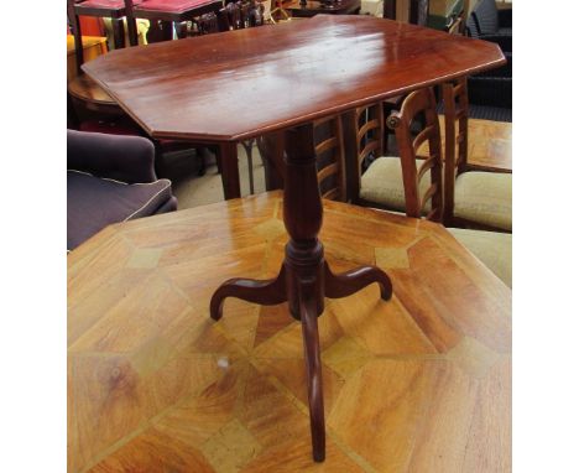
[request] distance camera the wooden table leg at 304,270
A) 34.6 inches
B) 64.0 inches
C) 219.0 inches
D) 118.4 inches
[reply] B) 64.0 inches
